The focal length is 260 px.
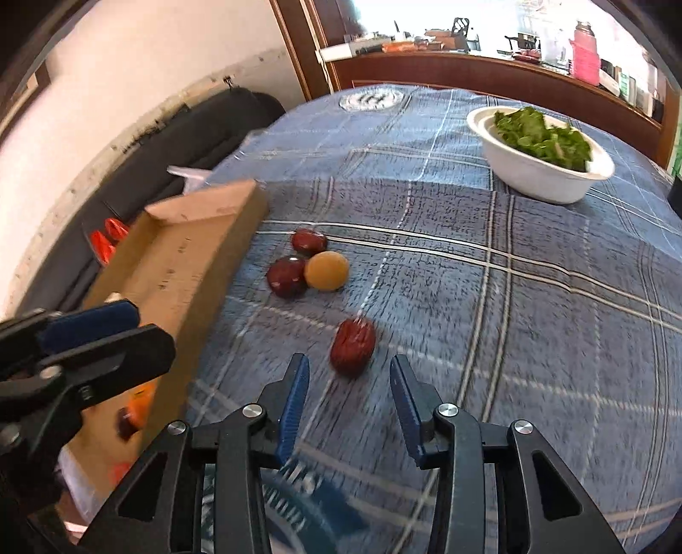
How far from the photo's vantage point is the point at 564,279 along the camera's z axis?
13.1 cm

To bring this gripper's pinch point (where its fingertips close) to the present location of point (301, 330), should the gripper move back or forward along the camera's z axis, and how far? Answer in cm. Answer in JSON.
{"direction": "forward", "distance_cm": 2.9}

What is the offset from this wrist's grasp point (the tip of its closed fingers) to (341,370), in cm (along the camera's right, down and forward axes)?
(-0.4, 0.3, 0.2)

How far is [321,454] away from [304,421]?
0.021 meters

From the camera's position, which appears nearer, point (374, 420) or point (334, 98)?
point (374, 420)

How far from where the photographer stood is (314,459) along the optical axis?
4.43 inches

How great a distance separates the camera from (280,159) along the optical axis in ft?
1.044

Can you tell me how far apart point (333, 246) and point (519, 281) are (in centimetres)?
13.4

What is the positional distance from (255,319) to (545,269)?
0.201 metres

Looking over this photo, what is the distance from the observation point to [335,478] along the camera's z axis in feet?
0.344

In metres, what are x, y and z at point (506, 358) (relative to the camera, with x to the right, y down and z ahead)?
(0.084, 0.035, 0.118)

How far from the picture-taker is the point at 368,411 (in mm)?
122

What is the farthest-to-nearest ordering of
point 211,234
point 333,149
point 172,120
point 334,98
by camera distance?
1. point 172,120
2. point 334,98
3. point 333,149
4. point 211,234

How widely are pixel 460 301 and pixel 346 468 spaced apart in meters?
0.111

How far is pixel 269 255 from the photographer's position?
0.205 metres

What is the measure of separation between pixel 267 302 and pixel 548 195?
23.7 centimetres

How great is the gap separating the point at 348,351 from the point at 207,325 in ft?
0.353

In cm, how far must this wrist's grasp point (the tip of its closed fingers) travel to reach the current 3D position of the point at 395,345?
2.8

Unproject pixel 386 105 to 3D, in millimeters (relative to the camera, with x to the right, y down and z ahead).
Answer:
(67, -324, 364)

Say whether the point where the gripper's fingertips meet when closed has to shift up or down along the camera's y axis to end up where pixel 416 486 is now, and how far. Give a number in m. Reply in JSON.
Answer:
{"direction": "down", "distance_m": 0.053}

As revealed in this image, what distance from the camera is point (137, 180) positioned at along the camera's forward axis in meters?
0.729

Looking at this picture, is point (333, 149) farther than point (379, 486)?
Yes

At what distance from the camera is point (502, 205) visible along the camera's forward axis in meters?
0.168

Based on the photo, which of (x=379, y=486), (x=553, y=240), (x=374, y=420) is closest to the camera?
(x=379, y=486)

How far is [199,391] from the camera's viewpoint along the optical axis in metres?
0.147

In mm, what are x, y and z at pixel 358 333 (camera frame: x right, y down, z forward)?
(5, 20, 133)

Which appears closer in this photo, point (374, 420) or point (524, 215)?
point (374, 420)
